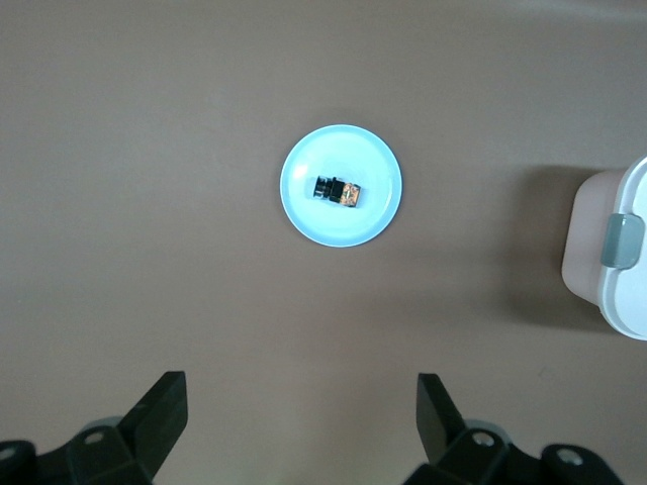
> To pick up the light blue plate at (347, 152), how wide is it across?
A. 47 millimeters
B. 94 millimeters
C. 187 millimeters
C
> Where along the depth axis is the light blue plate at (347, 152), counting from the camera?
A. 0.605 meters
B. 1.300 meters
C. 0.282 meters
A
